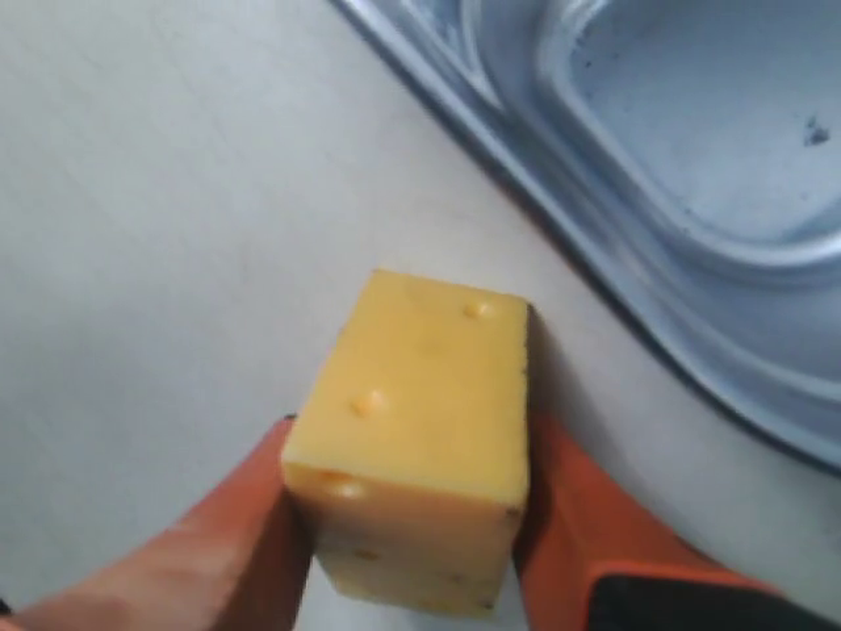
The cheese is roughly 0.033 metres across.
Based on the photo, the length of the cheese is estimated at 0.058 metres.
The camera sees the cheese at a depth of 0.088 metres.
